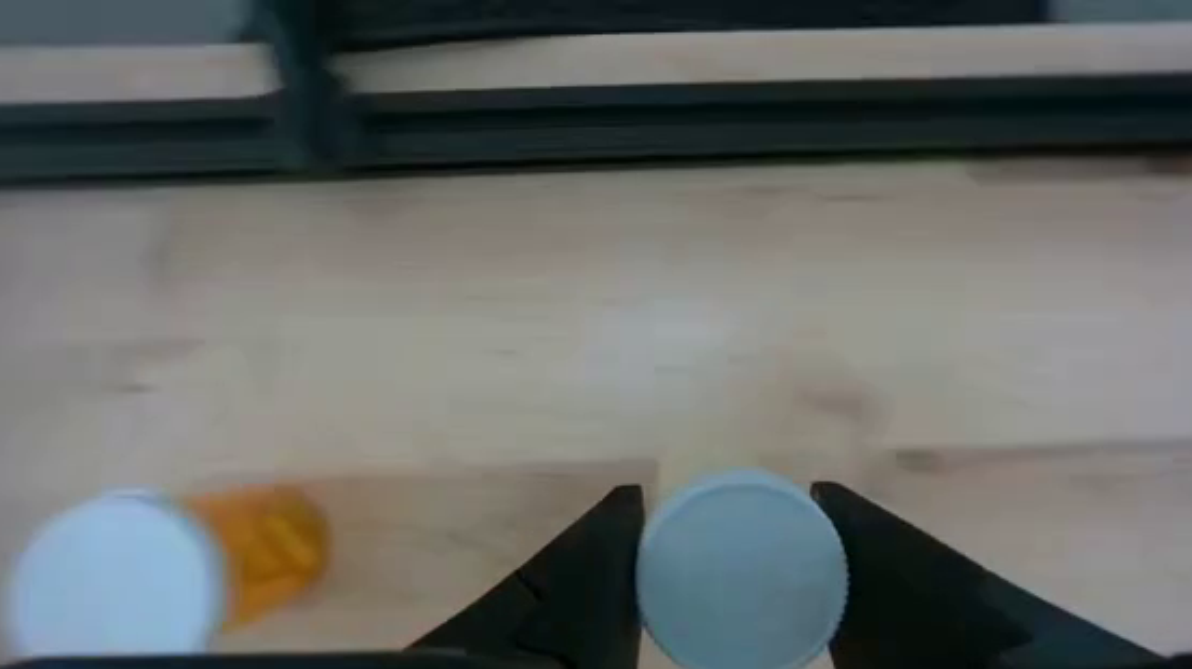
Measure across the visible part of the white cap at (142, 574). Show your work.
Real span ≈ 4.6 cm
Edge pixels: (14, 574), (223, 574)
Span in the image = 223 - 14 = 209 px
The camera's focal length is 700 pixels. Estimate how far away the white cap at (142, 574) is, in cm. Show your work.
Depth = focal length · real span / span in the image = 700 · 4.6 / 209 = 15.4 cm
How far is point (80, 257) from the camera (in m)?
0.232
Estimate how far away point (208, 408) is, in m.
0.230
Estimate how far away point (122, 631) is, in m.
0.157
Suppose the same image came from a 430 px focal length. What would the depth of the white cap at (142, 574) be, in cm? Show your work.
Depth = focal length · real span / span in the image = 430 · 4.6 / 209 = 9.5 cm
